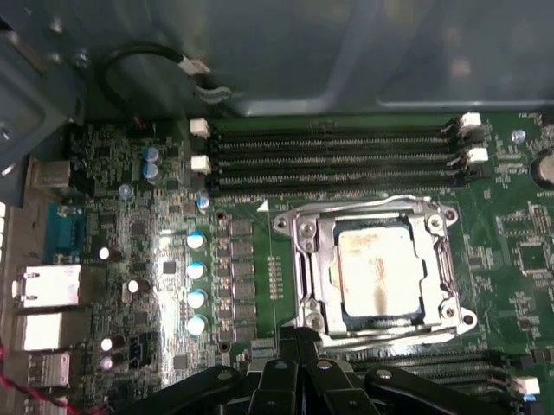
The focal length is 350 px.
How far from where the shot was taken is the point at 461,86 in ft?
0.600

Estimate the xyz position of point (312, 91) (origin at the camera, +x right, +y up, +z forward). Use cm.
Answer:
(2.0, 6.5, 18.4)

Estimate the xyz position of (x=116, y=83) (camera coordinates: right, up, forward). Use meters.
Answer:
(-0.073, 0.059, 0.157)

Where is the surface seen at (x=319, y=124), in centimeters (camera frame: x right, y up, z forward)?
(2.6, 5.0, 19.7)

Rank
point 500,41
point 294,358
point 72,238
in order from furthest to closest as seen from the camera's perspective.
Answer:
point 72,238 → point 500,41 → point 294,358

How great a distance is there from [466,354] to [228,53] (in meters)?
0.187

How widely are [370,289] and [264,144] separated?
9.5 centimetres

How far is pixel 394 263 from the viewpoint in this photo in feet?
0.576

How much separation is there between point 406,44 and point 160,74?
0.110 meters

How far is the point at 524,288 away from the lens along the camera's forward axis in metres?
0.185

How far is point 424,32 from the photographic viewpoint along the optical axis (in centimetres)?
14.1

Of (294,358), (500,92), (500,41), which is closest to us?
(294,358)

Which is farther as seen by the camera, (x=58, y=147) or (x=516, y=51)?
(x=58, y=147)

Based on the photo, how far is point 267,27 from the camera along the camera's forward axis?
13.7 centimetres

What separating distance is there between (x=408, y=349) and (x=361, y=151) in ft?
0.354

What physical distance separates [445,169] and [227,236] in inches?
5.02

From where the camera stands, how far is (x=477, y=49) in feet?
0.504

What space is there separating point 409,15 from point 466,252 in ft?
0.409

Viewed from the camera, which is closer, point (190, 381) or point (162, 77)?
point (190, 381)

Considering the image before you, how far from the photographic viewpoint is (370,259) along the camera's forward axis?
0.574 ft

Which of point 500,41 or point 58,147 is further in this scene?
point 58,147

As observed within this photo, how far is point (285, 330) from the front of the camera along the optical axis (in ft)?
0.498

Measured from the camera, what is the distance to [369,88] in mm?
180
